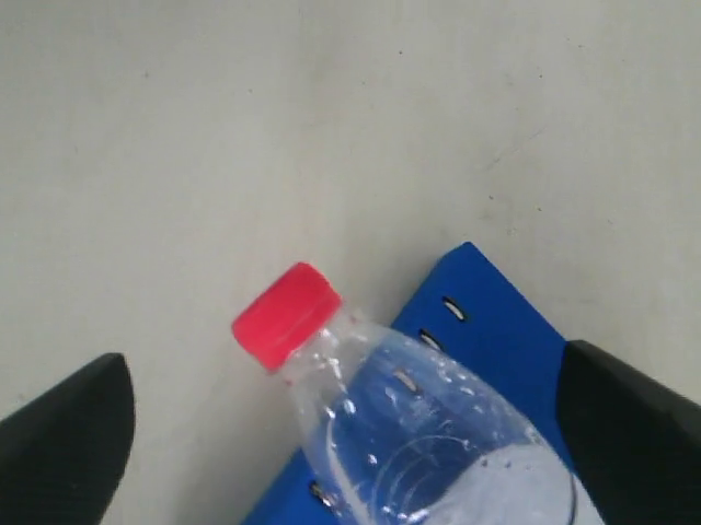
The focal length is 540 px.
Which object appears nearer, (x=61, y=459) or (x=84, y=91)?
(x=61, y=459)

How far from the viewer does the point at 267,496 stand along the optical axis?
18.6 cm

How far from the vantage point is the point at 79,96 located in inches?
9.23

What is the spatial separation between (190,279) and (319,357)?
8.7 centimetres

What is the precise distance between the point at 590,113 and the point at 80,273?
11.88 inches

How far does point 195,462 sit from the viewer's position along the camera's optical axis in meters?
0.193

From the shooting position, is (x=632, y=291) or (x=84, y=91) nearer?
(x=84, y=91)

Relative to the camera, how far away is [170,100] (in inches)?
9.79

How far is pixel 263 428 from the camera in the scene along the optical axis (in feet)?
0.675

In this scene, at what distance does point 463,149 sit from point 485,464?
187 millimetres

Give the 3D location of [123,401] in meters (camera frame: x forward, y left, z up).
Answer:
(0.095, 0.040, -0.028)

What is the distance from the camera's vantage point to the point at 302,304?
15.3cm

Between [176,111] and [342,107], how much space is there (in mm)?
82

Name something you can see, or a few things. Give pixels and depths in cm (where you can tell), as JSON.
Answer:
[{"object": "water bottle", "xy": [439, 427]}, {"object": "blue binder", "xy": [493, 328], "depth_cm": 23.4}]

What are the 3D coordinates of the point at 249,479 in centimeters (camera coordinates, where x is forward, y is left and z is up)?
(19.7, 3.6, -8.7)

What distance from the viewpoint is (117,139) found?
0.233 m

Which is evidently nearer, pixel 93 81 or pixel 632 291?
pixel 93 81

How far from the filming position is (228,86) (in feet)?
0.860
